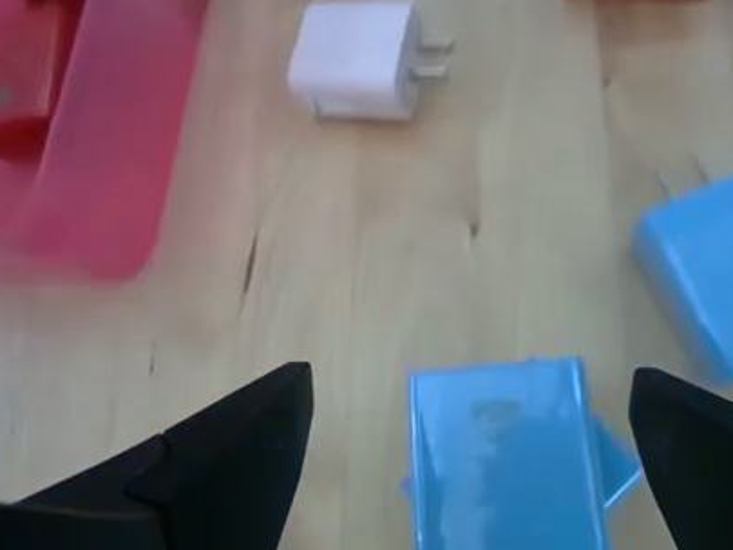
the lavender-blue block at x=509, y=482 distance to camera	130 millimeters
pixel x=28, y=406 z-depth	241 millimeters
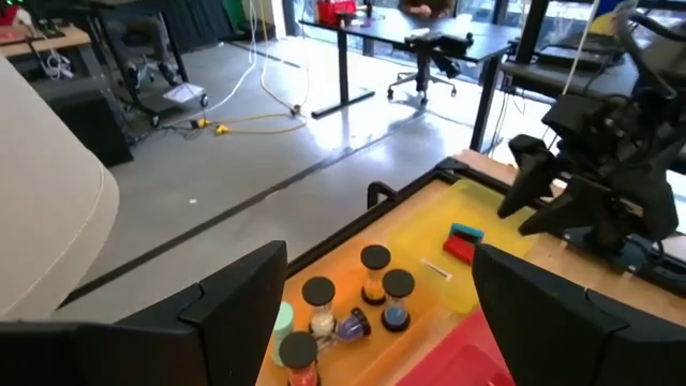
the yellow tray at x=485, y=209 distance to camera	754 millimeters
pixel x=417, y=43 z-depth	2010 millimeters
